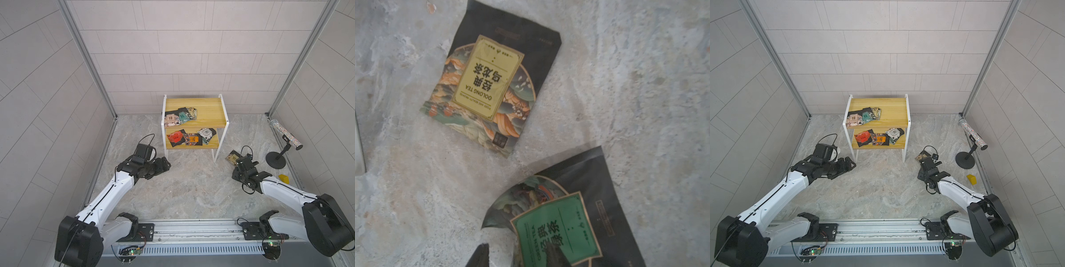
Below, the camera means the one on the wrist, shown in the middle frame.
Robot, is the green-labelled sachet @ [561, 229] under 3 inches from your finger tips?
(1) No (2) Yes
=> 2
